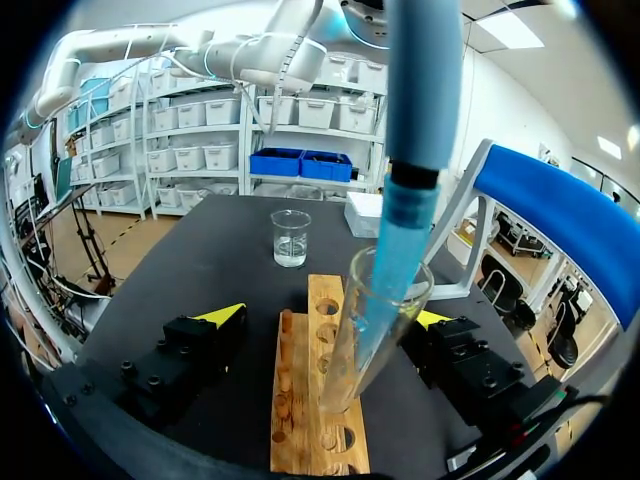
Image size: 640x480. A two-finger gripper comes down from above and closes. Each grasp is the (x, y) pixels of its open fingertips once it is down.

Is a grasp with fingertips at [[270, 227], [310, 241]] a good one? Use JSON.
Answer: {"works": true}

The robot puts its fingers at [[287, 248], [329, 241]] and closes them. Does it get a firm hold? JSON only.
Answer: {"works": false, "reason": "slips"}

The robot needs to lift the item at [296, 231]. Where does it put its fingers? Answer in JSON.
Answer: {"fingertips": [[264, 232], [315, 234]]}

